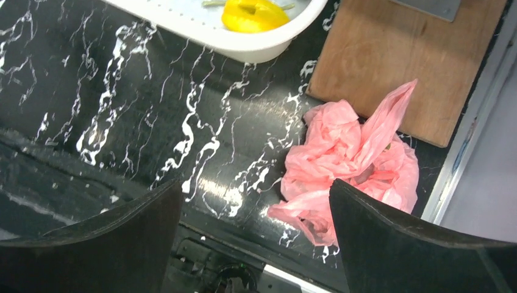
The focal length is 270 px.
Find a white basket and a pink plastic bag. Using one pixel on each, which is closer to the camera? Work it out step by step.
White basket: at (192, 21), depth ≈ 25.0 cm
Pink plastic bag: at (356, 152), depth ≈ 33.3 cm
Compare the depths: 25.0 < 33.3
Answer: white basket
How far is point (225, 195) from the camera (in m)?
0.404
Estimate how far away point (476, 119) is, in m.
0.406
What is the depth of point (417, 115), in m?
0.385
